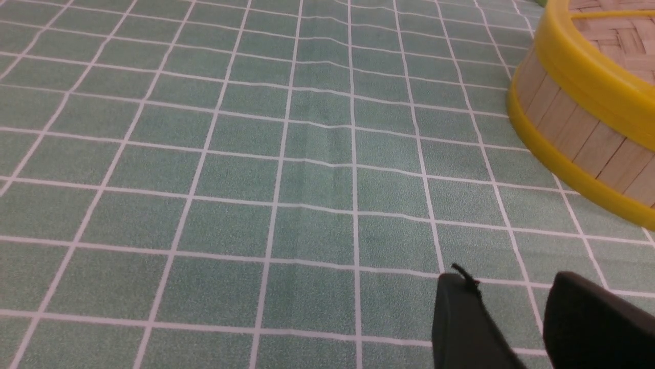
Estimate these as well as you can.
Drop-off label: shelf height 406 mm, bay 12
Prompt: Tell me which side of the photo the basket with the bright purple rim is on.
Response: The basket's rim is yellow, not purple, and it is on the right side.

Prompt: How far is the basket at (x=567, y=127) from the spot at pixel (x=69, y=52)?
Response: around 34.9 cm

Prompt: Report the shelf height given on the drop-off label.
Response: 406 mm

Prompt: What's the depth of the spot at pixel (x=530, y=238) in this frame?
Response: around 28.3 cm

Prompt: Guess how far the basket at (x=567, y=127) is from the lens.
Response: around 30.5 cm

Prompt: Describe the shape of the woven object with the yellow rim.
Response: Round

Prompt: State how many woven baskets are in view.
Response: There is one woven basket in view.

